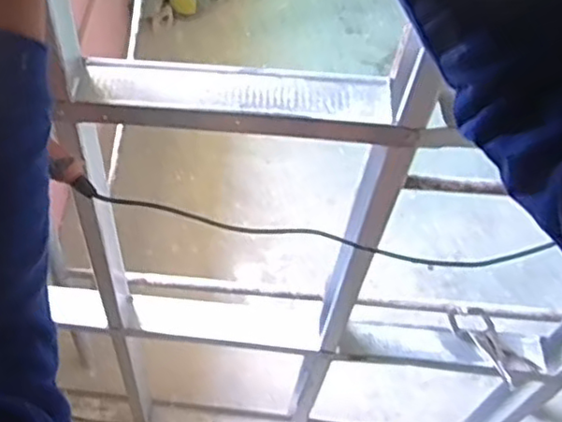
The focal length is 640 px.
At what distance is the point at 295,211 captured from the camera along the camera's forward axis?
2.235 metres

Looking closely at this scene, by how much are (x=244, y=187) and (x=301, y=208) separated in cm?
21.2

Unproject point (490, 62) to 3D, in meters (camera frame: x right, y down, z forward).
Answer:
(0.102, -0.075, 0.344)

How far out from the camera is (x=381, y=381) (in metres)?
1.807

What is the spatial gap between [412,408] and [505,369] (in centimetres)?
61.1

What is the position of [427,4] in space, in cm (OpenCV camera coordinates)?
(7.3, -10.5, 34.2)

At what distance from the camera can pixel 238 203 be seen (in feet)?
7.173

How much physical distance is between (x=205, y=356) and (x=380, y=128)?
1.200 metres

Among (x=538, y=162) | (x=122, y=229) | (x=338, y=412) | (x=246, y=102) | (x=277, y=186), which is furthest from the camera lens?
(x=277, y=186)

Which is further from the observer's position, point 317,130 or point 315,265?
point 315,265

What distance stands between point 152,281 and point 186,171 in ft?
2.971

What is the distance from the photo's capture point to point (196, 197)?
7.602 feet

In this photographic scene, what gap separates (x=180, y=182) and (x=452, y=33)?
1966mm

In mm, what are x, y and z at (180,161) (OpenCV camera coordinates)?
(-363, -177, 2279)

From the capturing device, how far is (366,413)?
181.8 cm

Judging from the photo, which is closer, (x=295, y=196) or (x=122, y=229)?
(x=122, y=229)

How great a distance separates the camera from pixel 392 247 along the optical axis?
2142mm

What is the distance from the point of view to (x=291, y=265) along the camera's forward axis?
210.3cm

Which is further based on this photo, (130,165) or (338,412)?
(130,165)

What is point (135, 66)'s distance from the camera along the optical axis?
2.423 ft

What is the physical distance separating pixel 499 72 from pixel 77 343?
1.580 metres

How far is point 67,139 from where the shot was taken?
28.98 inches

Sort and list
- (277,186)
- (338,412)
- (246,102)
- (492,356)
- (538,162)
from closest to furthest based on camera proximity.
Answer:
1. (538,162)
2. (246,102)
3. (492,356)
4. (338,412)
5. (277,186)
